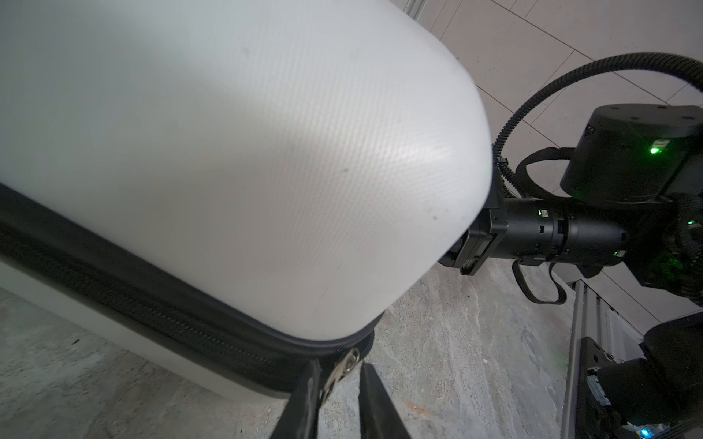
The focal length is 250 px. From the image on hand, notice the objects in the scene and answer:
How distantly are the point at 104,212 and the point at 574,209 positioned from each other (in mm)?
329

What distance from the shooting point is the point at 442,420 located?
23.3cm

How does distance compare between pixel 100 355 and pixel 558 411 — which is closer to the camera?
pixel 100 355

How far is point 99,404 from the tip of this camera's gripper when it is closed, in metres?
0.162

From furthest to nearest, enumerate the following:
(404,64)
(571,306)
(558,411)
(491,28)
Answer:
(491,28)
(571,306)
(558,411)
(404,64)

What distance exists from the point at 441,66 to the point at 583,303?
668 millimetres

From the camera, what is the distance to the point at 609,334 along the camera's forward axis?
46.9 cm

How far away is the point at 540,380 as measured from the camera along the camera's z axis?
325mm

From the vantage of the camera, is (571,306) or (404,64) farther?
(571,306)

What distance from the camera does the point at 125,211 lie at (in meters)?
0.070

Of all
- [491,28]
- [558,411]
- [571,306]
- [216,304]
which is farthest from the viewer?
[491,28]

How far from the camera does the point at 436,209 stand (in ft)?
0.210

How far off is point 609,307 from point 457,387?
548mm

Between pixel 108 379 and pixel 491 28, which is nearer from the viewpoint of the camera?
pixel 108 379

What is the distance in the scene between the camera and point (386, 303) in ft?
0.301

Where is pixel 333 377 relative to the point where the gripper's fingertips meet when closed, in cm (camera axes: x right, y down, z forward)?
(-0.2, 0.7, 1.1)

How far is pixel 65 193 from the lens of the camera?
6.9 centimetres

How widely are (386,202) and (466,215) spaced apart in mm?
25

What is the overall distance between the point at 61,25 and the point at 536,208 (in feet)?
1.002

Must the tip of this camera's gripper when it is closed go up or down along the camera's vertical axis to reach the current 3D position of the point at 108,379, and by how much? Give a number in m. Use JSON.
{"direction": "down", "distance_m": 0.037}

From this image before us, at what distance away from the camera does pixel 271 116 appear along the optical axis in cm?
5.4

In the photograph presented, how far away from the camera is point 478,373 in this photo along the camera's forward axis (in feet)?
0.935

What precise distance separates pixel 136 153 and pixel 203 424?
0.173m

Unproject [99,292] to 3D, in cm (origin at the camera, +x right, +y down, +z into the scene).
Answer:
(-9.0, 2.1, 9.2)

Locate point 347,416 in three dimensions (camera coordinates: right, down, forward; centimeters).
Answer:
(0.5, 13.7, 19.5)

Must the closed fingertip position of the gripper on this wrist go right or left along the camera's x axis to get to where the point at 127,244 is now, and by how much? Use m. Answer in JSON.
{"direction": "left", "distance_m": 0.067}

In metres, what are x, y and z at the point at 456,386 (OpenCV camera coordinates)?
(0.123, 0.153, 0.262)
